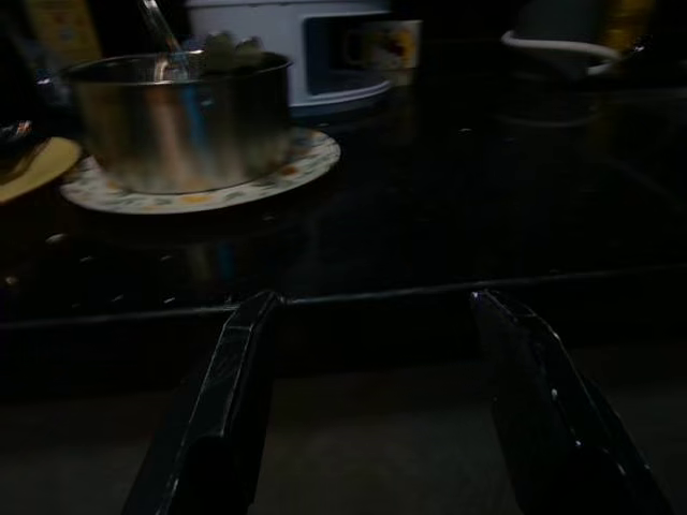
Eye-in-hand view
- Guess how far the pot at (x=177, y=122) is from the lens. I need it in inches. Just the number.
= 10.2
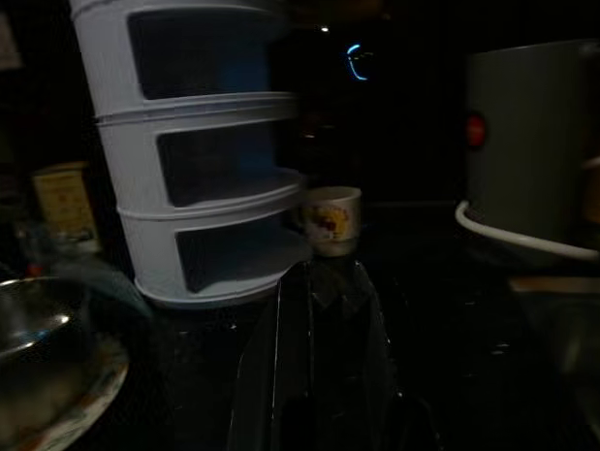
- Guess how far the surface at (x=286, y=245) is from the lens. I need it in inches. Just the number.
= 21.4
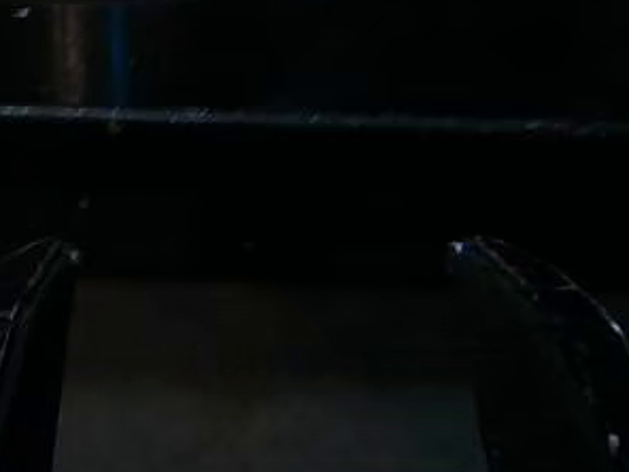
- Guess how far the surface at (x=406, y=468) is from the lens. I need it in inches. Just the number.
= 11.9
